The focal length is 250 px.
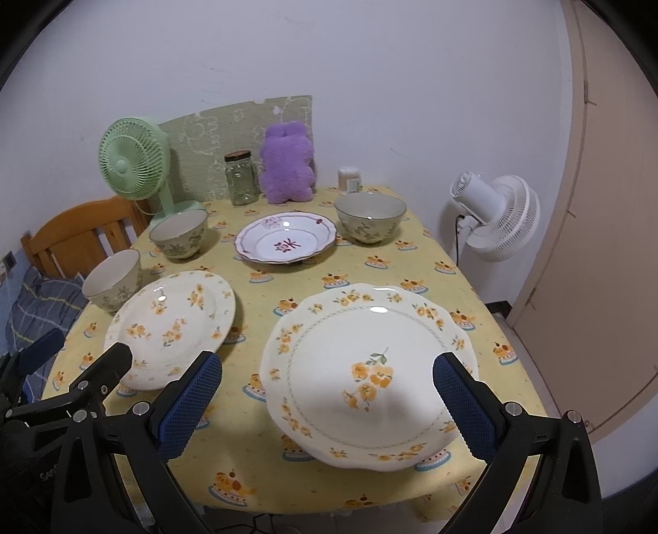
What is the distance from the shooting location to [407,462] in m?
0.15

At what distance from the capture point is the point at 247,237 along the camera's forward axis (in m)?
0.44

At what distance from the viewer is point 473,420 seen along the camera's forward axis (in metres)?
0.07

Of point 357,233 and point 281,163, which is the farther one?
point 281,163

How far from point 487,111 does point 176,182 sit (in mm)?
1021

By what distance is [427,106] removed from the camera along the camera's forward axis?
56.7cm

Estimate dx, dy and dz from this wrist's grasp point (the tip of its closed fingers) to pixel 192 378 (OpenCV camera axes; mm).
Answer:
(-52, 0, -47)

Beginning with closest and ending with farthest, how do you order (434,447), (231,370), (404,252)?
(434,447) < (231,370) < (404,252)

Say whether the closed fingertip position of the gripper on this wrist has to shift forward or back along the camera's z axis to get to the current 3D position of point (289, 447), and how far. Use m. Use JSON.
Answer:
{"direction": "forward", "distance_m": 0.061}

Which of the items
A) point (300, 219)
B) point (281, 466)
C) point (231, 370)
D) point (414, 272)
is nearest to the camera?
point (281, 466)

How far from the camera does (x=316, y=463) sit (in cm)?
17.8

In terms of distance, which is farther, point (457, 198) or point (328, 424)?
point (457, 198)

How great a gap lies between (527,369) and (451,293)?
1079 mm

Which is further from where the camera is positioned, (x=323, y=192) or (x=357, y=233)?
(x=323, y=192)

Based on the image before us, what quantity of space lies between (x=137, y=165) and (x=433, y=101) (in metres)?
0.79

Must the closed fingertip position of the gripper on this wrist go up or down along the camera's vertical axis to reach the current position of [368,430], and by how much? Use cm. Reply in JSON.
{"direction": "down", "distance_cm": 9.6}

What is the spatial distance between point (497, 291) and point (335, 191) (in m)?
1.02

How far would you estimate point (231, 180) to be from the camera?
578 mm

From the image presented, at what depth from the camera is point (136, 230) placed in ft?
2.17

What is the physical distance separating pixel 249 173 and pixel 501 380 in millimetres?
661

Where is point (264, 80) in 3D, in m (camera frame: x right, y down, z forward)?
(-0.164, -0.530, 0.496)

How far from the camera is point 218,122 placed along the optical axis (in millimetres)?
552

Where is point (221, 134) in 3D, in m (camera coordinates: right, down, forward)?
(-0.292, -0.408, 0.576)

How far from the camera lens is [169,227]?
0.44 m

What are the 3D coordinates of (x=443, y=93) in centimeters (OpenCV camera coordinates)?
(34.4, -55.6, 53.8)

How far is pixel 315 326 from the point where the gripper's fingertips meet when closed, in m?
0.16

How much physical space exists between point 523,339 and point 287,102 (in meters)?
1.48
